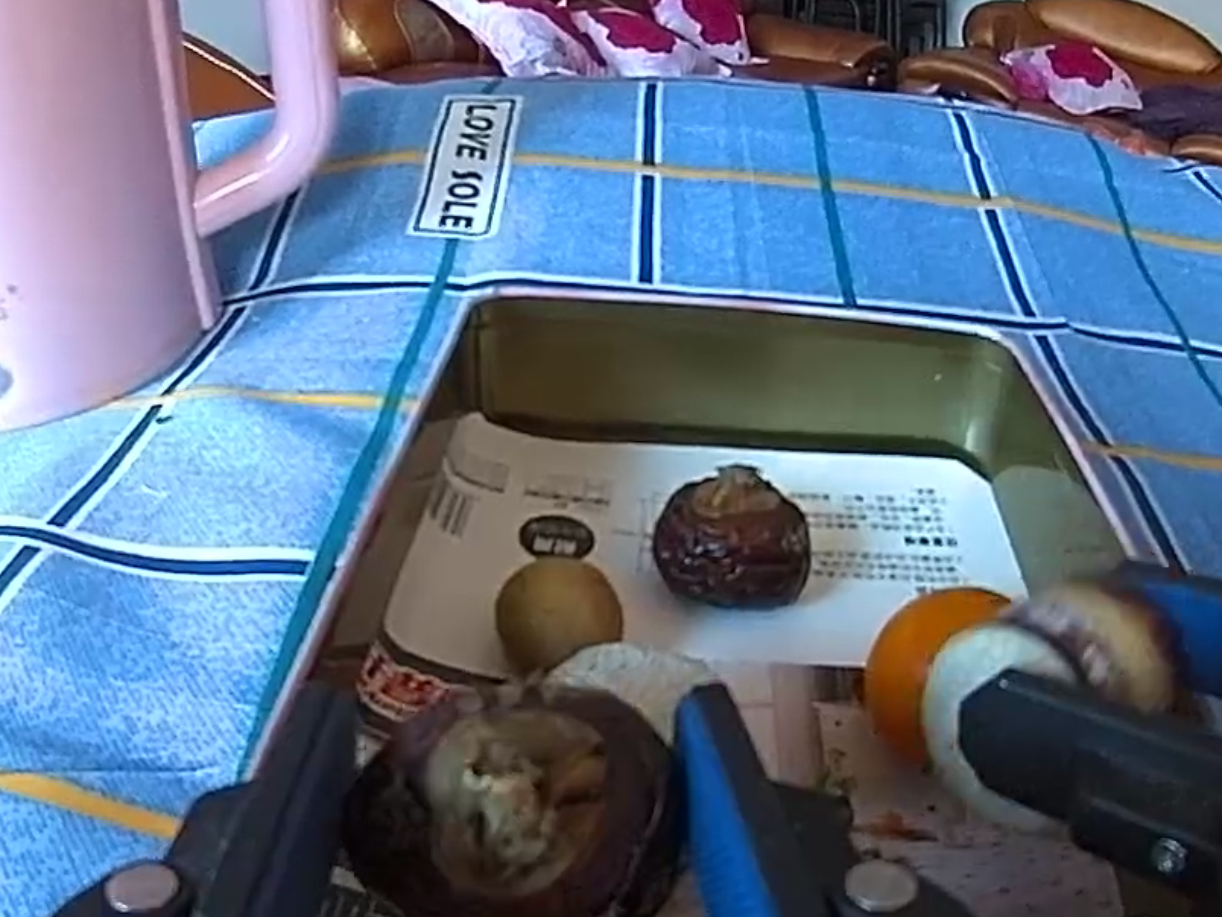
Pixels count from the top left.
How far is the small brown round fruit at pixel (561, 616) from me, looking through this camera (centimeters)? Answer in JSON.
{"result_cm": 17.7}
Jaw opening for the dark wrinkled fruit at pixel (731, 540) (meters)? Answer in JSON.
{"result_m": 0.036}
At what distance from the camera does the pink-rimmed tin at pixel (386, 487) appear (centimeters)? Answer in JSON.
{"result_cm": 17.0}
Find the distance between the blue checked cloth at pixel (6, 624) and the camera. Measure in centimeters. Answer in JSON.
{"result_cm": 19.1}
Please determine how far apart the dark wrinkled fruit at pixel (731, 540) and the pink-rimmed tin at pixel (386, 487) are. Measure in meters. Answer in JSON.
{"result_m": 0.076}
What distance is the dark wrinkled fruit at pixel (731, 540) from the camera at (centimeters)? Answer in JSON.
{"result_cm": 19.6}
